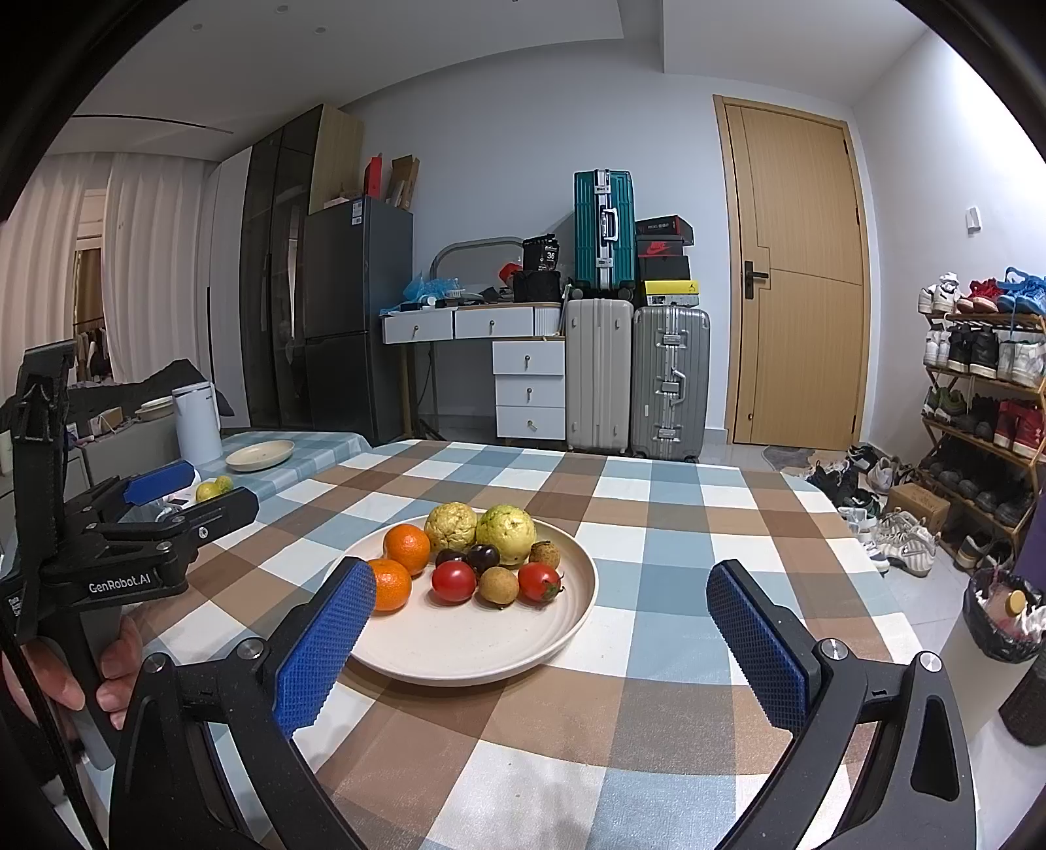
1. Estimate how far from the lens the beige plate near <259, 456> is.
86.9 cm
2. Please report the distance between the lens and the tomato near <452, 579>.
27.1 cm
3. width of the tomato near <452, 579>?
3.2 cm
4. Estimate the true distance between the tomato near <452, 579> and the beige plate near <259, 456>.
90.6 cm
